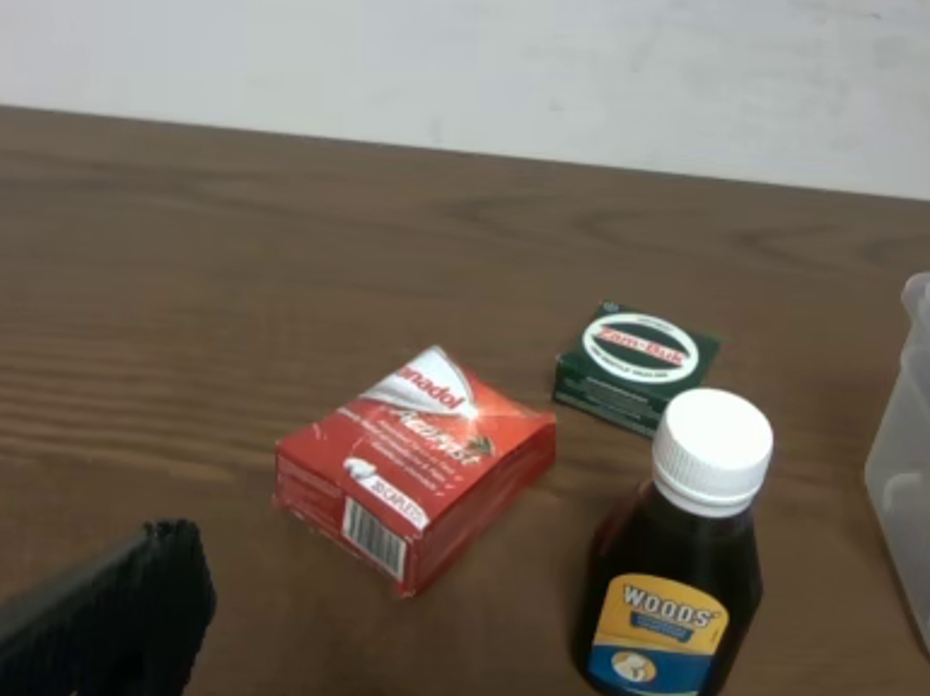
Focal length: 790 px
How far should you strafe to line up with the white cap at (713, 441), in millimetres? -> 40 mm to the right
Measure the gap from the fingertips to the red box at (402, 472). Answer in millimetres. -> 197 mm
how do i move the hand so it points straight at the dark bottle at (670, 593), left/right and up/down
Answer in millimetres. -> 31 mm to the right / 105 mm down
how far in front of the tool tip is the dark green Zam-Buk ointment box at (638, 361), along the approach
Answer in millimetres. -> 244 mm
quick check: the dark green Zam-Buk ointment box at (638, 361) left or right of the tool tip -> Right
Along the approach direction, how far is the white cap at (713, 441) past the fingertips, in millimetres? -> 93 mm
